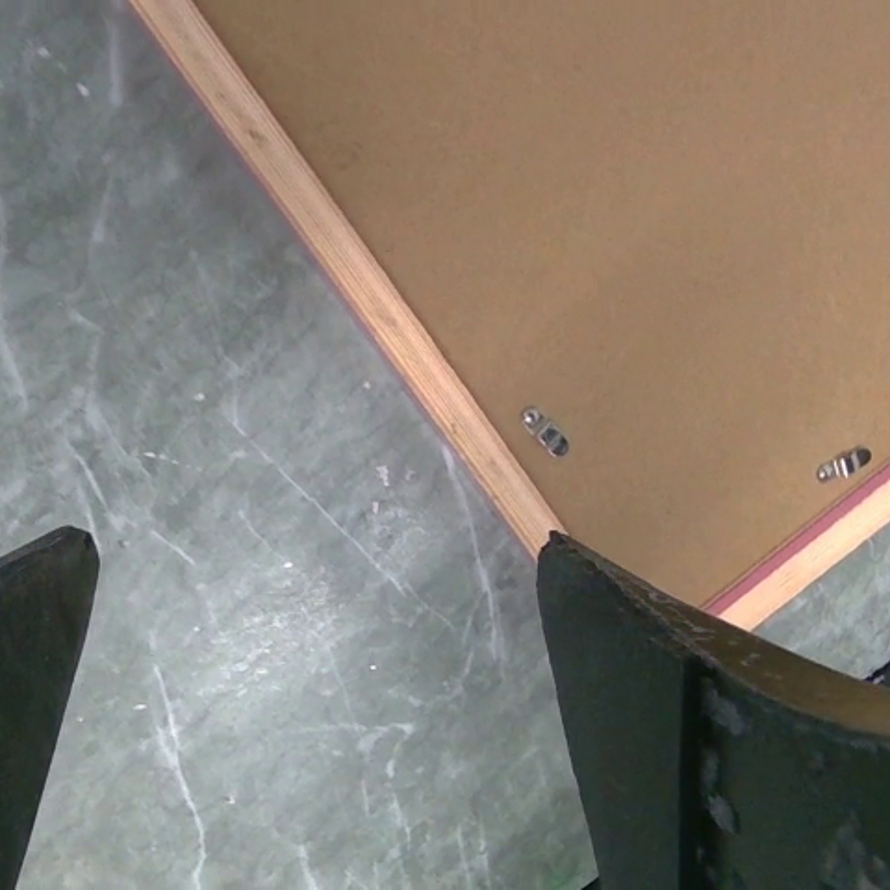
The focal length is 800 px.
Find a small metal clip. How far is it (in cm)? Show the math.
Pixel: (534, 421)
Edges: (524, 410), (566, 452)
Apparent size = √((566 - 524)² + (452 - 410)²) = 59 px
Actual size ≈ 2.2 cm
Depth = focal length · actual size / apparent size = 800 · 2.2 / 59 = 29.8 cm
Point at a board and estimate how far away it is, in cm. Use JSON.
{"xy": [731, 227], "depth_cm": 29.7}
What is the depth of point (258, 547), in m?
0.294
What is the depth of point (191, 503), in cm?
28.7
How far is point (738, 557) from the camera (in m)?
0.316
